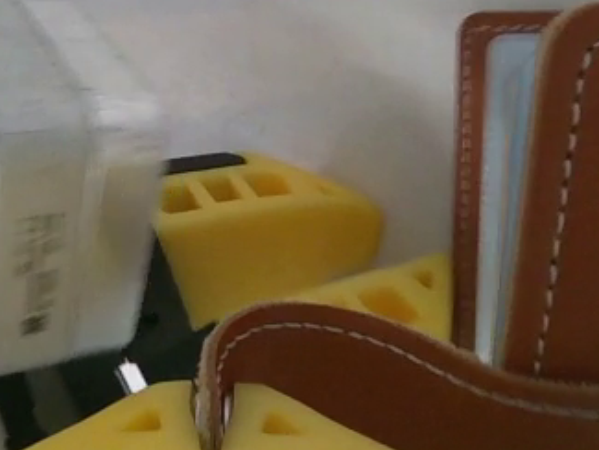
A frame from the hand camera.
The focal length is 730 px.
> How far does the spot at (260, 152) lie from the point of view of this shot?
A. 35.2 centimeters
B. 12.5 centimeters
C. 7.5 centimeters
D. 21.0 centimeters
D
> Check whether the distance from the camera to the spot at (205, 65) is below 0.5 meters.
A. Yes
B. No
A
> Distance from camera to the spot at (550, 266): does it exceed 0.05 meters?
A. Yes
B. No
A
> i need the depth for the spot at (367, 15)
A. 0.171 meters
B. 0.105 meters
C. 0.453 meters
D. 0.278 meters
A
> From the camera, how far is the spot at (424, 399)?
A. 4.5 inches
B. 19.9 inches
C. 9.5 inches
A
